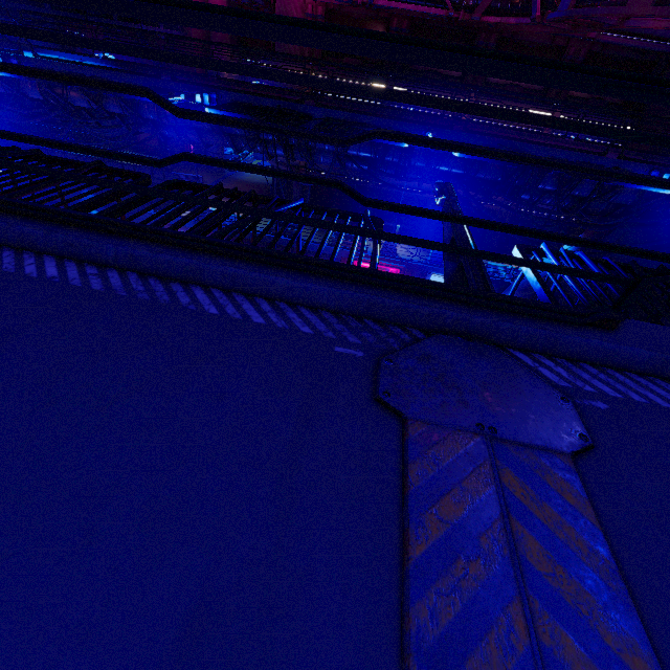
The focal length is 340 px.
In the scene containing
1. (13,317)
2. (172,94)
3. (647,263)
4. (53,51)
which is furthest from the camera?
(647,263)

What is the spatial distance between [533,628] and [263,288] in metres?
2.04

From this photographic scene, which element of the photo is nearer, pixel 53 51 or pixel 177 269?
pixel 177 269

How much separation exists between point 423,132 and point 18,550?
13.6m

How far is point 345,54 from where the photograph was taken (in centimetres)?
2084

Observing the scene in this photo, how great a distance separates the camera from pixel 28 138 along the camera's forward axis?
6.88 ft

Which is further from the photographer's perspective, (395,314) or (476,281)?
(476,281)

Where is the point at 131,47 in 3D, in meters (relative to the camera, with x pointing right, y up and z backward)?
(-1.04, 1.47, -1.71)

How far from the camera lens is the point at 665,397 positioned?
201 cm

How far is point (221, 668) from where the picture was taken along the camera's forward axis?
90cm

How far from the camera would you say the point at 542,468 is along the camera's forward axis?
148cm

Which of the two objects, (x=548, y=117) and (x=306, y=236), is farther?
(x=306, y=236)

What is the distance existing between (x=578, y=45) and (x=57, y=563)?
28238mm

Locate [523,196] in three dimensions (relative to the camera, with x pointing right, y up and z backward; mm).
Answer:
(8073, 5926, -14312)

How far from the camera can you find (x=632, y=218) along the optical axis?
12805 mm

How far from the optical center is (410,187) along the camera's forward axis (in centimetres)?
2414

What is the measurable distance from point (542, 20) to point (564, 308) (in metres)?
18.6

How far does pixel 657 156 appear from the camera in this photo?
13930mm

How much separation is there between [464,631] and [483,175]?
15.0 m

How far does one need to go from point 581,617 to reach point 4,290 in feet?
10.2

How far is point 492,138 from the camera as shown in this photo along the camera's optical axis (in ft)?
37.3

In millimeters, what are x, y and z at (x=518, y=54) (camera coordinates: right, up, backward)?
(819, 1249, -1494)

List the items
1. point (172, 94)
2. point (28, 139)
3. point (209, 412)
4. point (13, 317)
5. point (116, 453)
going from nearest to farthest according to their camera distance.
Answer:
point (116, 453) → point (209, 412) → point (13, 317) → point (28, 139) → point (172, 94)
